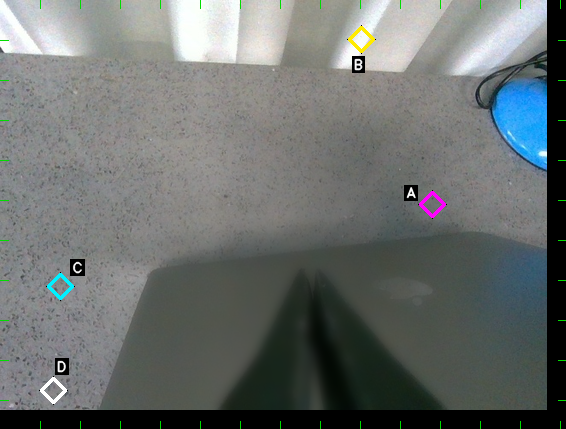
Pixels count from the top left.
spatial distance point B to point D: 412 mm.
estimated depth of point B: 364 mm.
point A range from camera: 350 mm.
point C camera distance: 251 mm.
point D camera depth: 225 mm.
